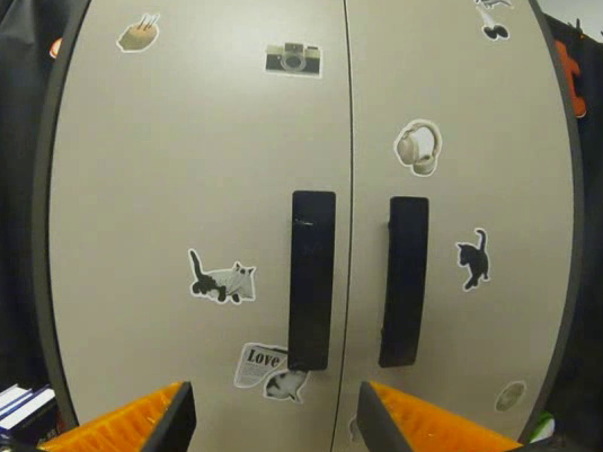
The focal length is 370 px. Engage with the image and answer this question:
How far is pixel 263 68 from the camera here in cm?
23.6

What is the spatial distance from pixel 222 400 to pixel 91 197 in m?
0.193

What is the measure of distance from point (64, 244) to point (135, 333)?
0.089 m

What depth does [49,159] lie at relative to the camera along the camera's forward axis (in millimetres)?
209

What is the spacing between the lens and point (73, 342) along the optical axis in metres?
0.218

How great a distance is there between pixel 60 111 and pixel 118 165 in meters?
0.074

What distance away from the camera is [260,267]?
23.9 cm

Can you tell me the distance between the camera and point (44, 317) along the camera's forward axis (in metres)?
0.213

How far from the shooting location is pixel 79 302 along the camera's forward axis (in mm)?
219

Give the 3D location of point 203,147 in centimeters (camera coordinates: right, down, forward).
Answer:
(-6.5, -6.1, 23.1)

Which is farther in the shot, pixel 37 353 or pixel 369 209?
pixel 37 353

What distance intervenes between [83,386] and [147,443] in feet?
0.624

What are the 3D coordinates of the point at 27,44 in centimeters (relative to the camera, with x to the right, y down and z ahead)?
(-58.3, -45.5, 51.4)

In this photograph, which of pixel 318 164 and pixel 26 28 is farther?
pixel 26 28

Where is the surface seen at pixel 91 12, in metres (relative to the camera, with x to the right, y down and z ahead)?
(-0.171, -0.206, 0.214)

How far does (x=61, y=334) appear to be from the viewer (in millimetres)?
216

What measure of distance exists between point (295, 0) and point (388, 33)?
0.081 metres

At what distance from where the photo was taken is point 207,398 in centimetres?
23.4

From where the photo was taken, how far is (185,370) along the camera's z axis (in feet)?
0.759

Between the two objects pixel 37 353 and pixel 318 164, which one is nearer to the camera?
pixel 318 164

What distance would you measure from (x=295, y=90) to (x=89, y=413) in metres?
0.330
